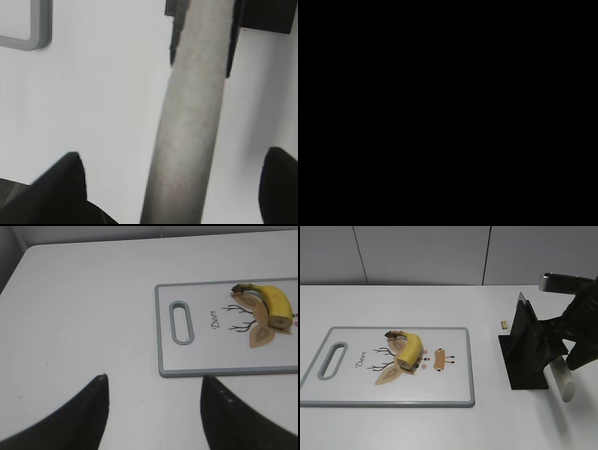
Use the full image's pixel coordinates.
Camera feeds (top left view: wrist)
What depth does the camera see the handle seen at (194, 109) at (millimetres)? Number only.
93

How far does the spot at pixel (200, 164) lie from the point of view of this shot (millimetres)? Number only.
99

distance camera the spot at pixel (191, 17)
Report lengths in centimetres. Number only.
9.1

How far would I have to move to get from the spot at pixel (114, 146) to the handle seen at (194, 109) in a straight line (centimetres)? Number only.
19.1

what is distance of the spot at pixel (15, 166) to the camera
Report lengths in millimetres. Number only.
312

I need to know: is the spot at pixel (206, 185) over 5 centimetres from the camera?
yes

